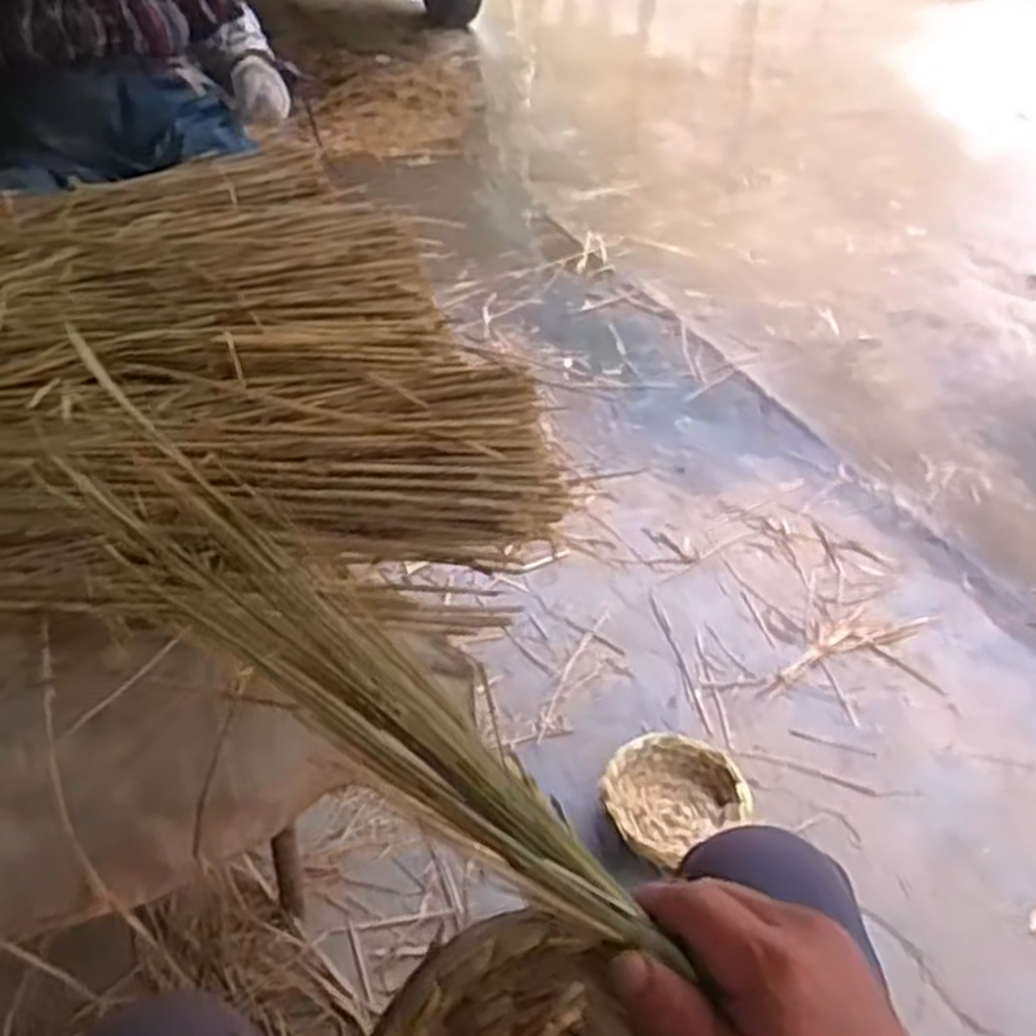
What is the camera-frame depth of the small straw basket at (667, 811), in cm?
121.5
